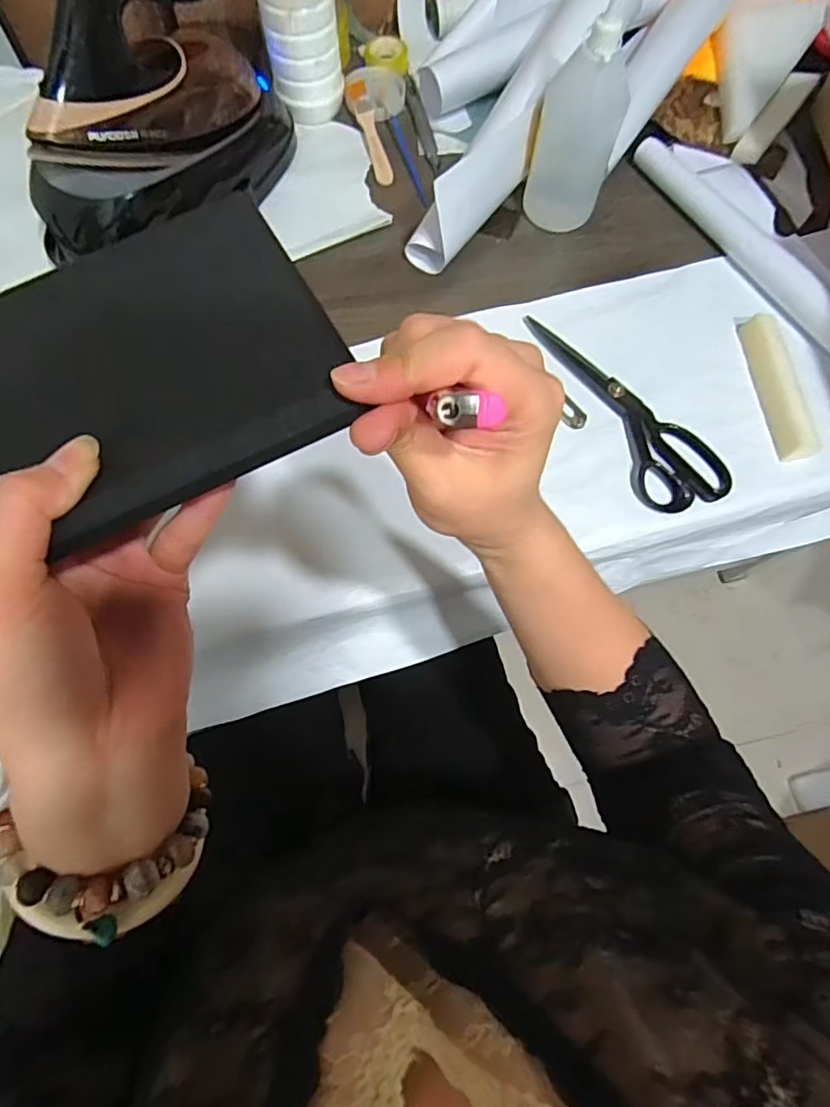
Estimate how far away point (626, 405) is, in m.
0.533
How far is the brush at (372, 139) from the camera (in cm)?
64.5
